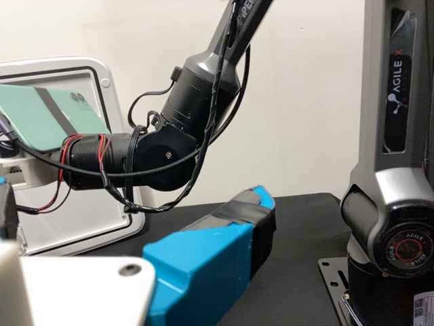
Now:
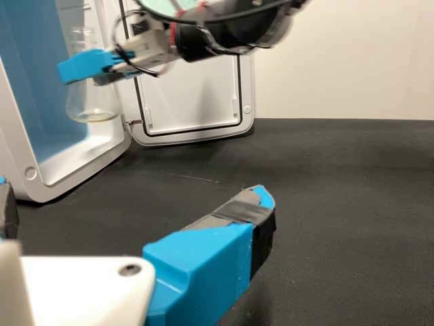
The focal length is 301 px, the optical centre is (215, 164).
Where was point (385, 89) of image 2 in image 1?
[263, 172]
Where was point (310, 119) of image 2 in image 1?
[205, 206]
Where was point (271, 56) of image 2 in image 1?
hidden
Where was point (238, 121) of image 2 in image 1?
[127, 223]
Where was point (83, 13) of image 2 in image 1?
out of view
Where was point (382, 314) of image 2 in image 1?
out of view
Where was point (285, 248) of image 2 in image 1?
out of view
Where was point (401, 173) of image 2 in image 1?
[272, 269]
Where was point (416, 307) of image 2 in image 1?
out of view
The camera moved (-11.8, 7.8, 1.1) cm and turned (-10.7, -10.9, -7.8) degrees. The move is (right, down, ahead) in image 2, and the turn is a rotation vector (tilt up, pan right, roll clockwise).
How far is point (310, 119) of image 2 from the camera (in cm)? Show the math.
Same point in image 1: (205, 206)
Lens distortion: small
Without the rotation = (205, 206) rotated by (10.7, 10.9, 7.8) degrees = (261, 152)
Parallax in x = 261 - 310 = -49 px
Pixels from centre = 261 - 215 = 46 px
Depth = (focal length × move right - pixels from centre × move ahead) / parallax = (301 × (-11.8) - 46 × 1.1) / (-49) = (-3551.8 - 50.6) / (-49) = -3602.4 / (-49) = 73.5 cm
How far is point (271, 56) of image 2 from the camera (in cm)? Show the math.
Same point in image 1: hidden, so can't triangulate
Depth ≈ 71.7 cm
